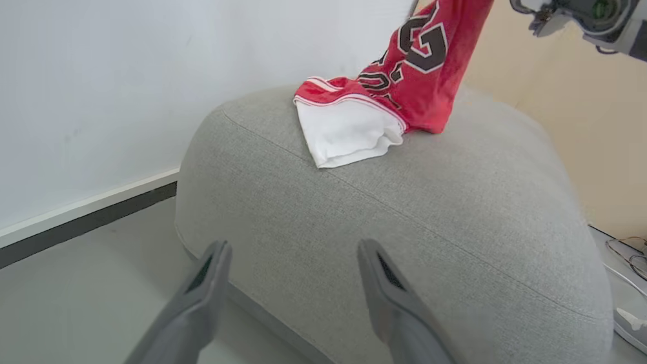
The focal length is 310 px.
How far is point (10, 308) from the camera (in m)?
0.451
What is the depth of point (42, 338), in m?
0.433
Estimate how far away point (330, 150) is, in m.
0.355
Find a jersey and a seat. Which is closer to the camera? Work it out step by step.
Jersey: pixel (421, 75), depth ≈ 38.0 cm
Seat: pixel (421, 222), depth ≈ 32.1 cm
Compare the depths: 32.1 < 38.0
Answer: seat
